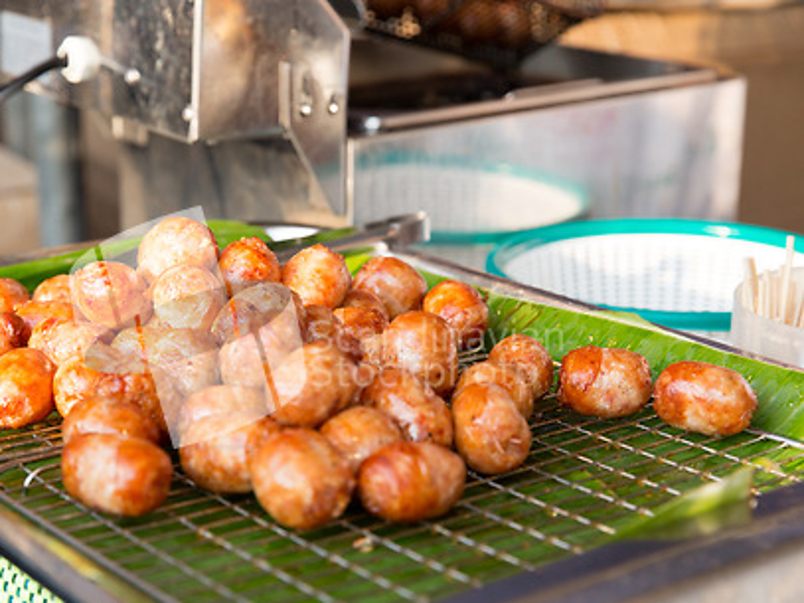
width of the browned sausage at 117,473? Around 2.8 cm, I'd say.
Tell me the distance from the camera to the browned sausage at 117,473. It's roughly 65.3 cm from the lens.
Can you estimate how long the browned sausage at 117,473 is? My estimate is 4.1 cm.
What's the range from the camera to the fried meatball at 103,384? Its depth is about 72.1 cm.
